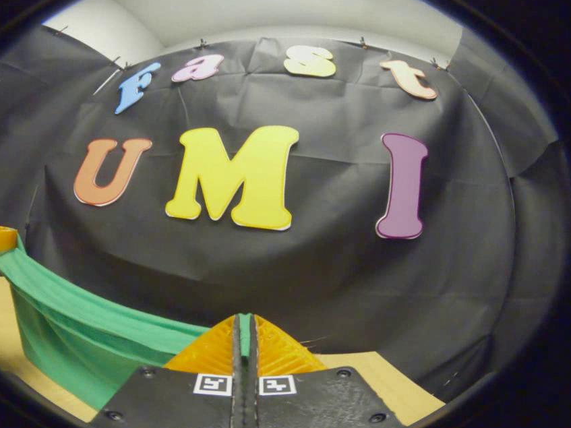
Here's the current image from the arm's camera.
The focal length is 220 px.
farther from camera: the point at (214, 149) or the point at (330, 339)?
The point at (214, 149).
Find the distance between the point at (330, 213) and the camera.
19.2 in.
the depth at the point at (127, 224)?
19.4 in.
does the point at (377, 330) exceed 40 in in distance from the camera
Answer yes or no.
No.
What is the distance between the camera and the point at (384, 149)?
19.8 in.
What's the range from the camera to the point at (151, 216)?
19.8 in.
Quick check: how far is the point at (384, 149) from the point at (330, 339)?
22.6 in.
